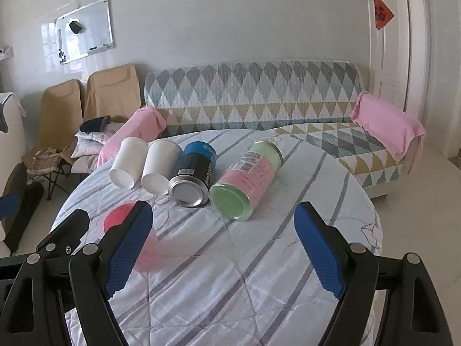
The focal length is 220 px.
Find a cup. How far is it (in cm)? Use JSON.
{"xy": [126, 169], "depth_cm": 36.0}
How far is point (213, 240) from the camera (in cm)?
26.4
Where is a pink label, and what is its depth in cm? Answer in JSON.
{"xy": [253, 174], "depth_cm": 29.2}
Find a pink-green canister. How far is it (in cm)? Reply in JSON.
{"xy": [239, 192], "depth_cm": 27.0}
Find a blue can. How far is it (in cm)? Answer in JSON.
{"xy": [189, 185], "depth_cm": 30.7}
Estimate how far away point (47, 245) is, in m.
0.086
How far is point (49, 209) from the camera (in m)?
1.343
